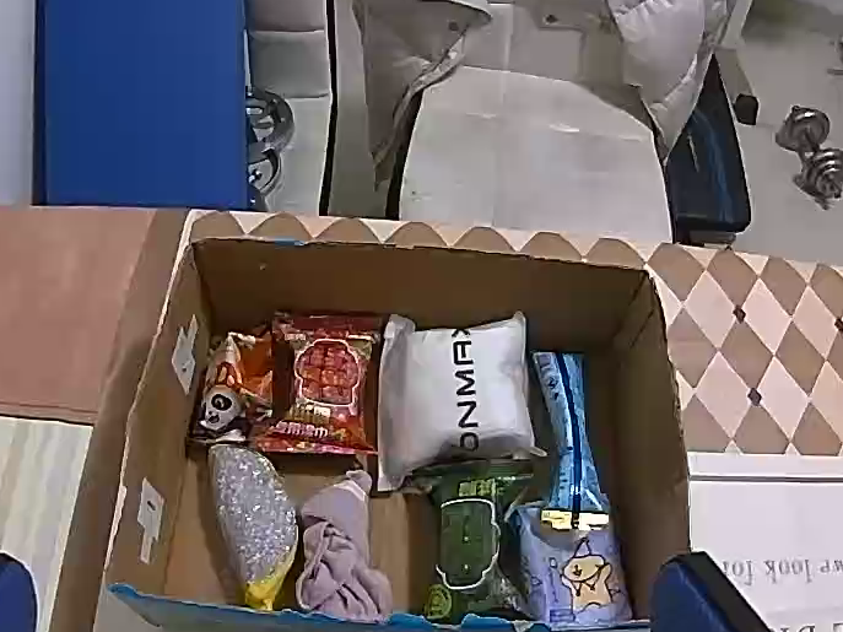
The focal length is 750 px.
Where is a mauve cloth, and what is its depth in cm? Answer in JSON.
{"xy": [344, 549], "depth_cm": 44.5}
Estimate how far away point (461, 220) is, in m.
1.02
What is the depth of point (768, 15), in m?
2.02
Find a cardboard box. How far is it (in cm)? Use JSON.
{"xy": [666, 387], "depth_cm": 44.4}
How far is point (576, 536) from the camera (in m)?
0.45
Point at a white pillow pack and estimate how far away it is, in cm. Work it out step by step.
Pixel: (454, 389)
Edges: (380, 403), (528, 401)
Apparent size = √((528 − 380)² + (403 − 401)²) = 148 px
True size ≈ 10.1 cm
Depth = focal length × true size / apparent size = 750 × 10.1 / 148 = 51.2 cm
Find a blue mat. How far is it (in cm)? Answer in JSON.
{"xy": [139, 68], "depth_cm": 95.1}
